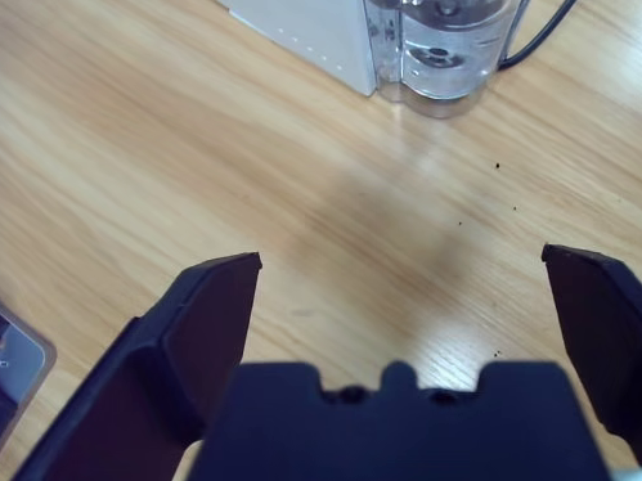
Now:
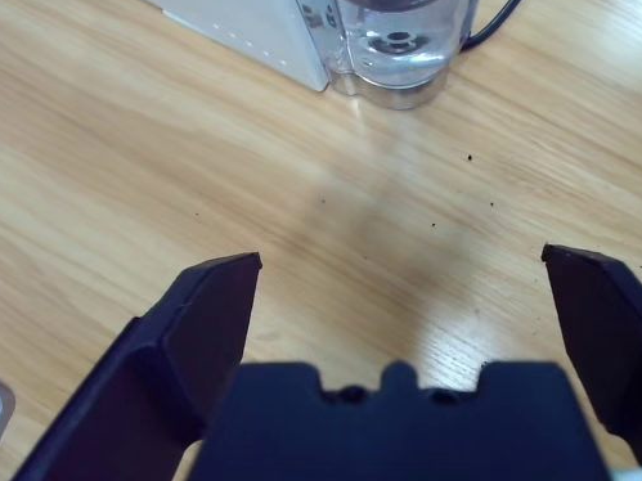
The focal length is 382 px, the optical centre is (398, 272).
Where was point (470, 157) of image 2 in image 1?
[497, 165]
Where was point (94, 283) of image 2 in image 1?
[145, 252]
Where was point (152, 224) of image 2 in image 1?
[204, 202]
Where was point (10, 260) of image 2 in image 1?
[66, 224]
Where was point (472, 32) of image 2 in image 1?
[509, 55]
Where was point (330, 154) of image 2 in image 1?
[371, 153]
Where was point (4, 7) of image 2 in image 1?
out of view
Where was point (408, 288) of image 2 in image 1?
[433, 279]
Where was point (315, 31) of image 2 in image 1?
[374, 41]
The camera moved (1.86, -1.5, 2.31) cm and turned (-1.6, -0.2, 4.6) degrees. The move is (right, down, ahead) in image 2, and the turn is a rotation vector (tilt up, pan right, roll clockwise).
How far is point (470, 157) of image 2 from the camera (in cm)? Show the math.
In image 1: (497, 165)
Lens distortion: small
With the camera's turn undone = (497, 165) rotated by (1.6, 0.2, -4.6) degrees = (490, 146)
Shift in x = 490 - 470 = 20 px
Pixels from centre = 490 - 398 = 92 px
Depth = (focal length · move right - pixels from centre · move ahead) / shift = (382 · 1.86 - 92 · 2.31) / 20 = (710.52 - 212.52) / 20 = 498 / 20 = 24.9 cm
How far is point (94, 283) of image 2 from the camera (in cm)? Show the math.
In image 1: (145, 252)
Lens distortion: small
With the camera's turn undone = (145, 252) rotated by (1.6, 0.2, -4.6) degrees = (145, 262)
Shift in x = 145 - 94 = 51 px
Pixels from centre = 145 - 398 = -253 px
Depth = (focal length · move right - pixels from centre · move ahead) / shift = (382 · 1.86 - (-253) · 2.31) / 51 = (710.52 - (-584.43)) / 51 = 1294.95 / 51 = 25.4 cm
